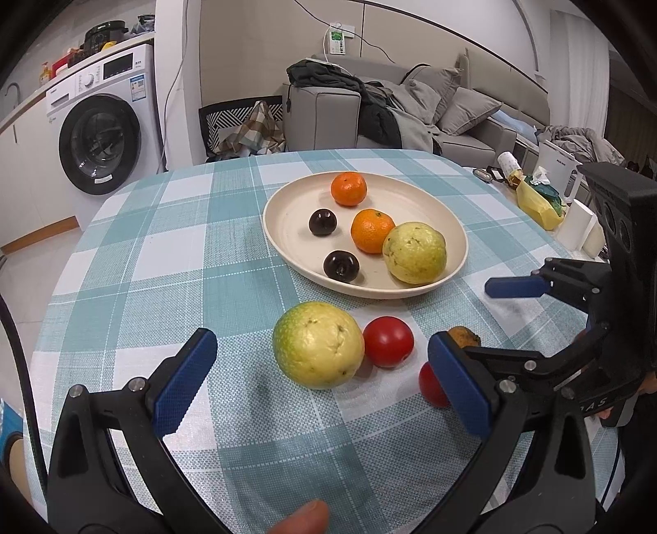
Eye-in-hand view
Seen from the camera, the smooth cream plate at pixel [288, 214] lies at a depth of 10.1in.
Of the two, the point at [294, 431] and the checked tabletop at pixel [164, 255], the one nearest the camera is the point at [294, 431].
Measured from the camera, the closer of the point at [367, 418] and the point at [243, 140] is the point at [367, 418].
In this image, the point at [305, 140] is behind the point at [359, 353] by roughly 35.2in.
